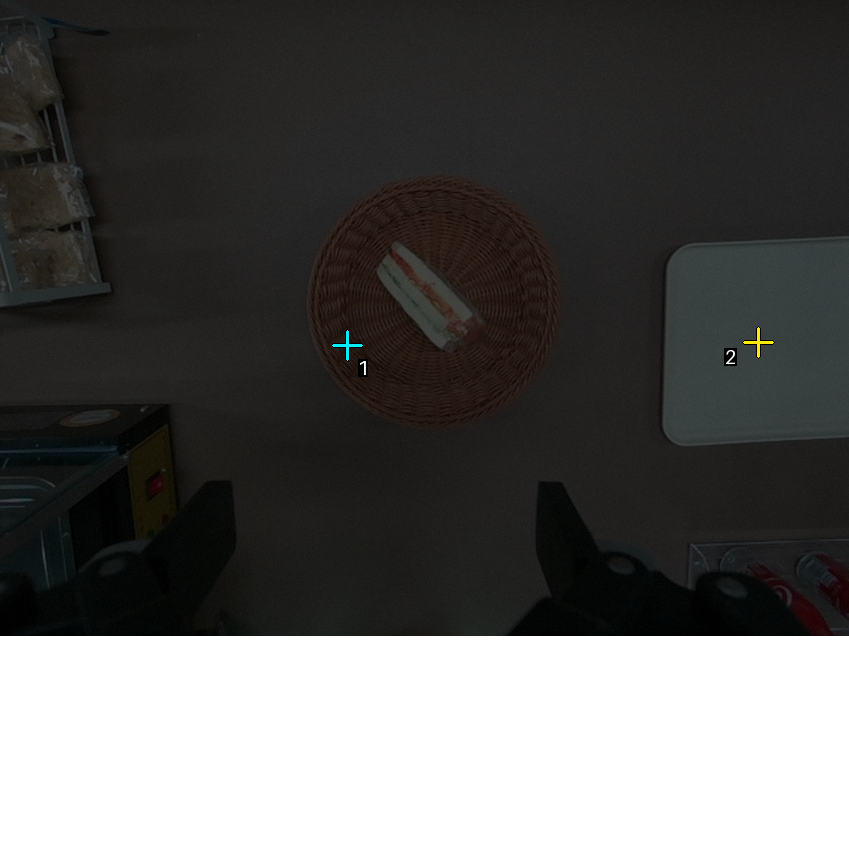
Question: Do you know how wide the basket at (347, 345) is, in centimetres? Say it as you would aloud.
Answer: Twenty-eight centimetres

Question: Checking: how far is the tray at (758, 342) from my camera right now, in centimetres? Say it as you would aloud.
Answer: Sixty-three centimetres

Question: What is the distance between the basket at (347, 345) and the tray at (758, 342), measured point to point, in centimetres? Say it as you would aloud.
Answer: Fifty centimetres

